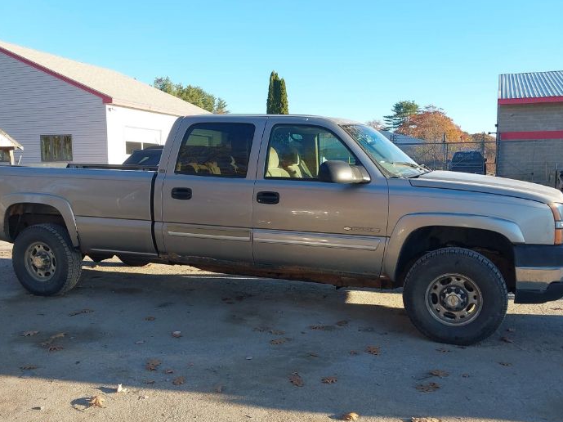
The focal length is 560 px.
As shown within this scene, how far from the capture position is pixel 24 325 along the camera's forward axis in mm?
5370

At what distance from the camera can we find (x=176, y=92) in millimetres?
61779

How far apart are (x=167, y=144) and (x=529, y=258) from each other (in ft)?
11.9

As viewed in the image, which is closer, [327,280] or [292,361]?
[292,361]

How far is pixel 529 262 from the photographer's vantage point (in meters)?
4.61

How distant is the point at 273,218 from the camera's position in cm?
533

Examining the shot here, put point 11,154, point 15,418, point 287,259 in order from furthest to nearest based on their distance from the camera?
point 11,154 → point 287,259 → point 15,418

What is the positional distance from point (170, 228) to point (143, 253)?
0.50 meters

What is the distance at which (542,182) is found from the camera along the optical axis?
24590mm

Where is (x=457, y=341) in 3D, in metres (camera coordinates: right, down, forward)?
(1.50, 1.12, 4.80)

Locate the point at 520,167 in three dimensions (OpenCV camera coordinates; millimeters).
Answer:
(10557, -1928, 25061)

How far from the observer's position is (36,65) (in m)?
23.4

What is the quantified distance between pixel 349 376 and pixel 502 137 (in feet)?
79.0

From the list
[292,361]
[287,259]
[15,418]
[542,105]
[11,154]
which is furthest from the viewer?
[542,105]

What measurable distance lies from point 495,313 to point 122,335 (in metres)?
3.28

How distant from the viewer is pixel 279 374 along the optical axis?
13.8ft

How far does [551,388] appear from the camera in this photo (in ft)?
13.2

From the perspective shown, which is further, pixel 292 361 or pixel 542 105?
pixel 542 105

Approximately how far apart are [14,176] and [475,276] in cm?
497

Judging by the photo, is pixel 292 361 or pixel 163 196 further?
pixel 163 196

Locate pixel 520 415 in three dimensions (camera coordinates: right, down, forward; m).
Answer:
(1.53, 1.31, 3.57)

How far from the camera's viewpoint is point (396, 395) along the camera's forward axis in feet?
12.7

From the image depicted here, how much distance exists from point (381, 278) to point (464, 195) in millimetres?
1054
